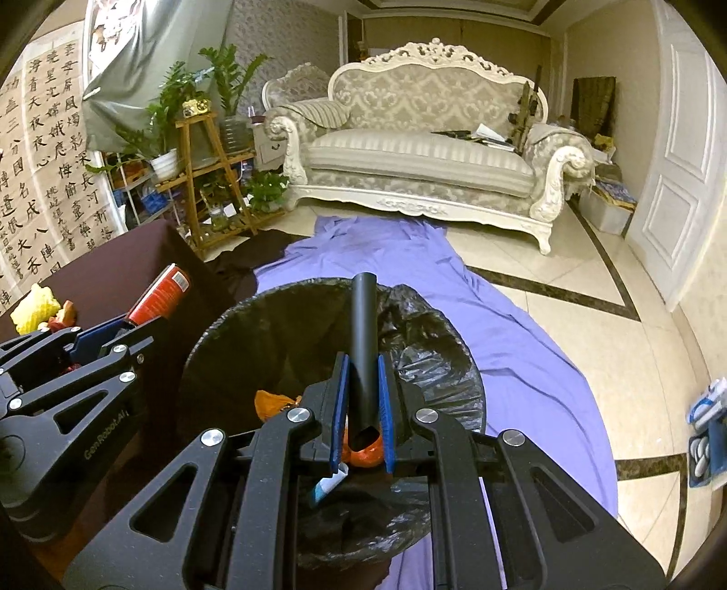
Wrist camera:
How much extra distance from the camera does the bin @ x=236, y=317 have compared with the black tube @ x=363, y=344 (cm)? It's 14.9 centimetres farther away.
Which one's nearer, point x=555, y=167 or point x=291, y=449? It's point x=291, y=449.
If you stretched a string from the black tube @ x=363, y=344 straight to the bin @ x=236, y=317, how long would it be (cm)? Estimated: 20.0 centimetres.
Taking 760 centimetres as the threshold, is point x=375, y=54 beyond it from the camera? no
Please tell me the depth of point x=525, y=200 as seen from the camera. I need it in cm. Point x=525, y=200 sits about 121.1 centimetres away.
Camera-to-point x=177, y=178 range (cm)? It's roughly 105.6 centimetres from the lens.
How far back from the lens is point x=443, y=139 (cm)? It's roughly 128.9 centimetres from the lens.
